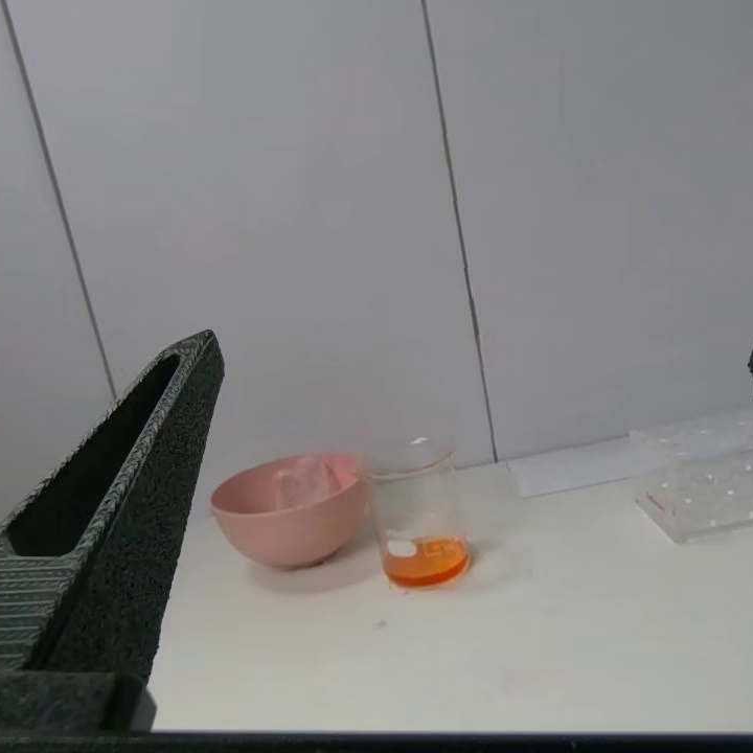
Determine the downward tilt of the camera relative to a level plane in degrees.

15

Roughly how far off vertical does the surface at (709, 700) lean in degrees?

90

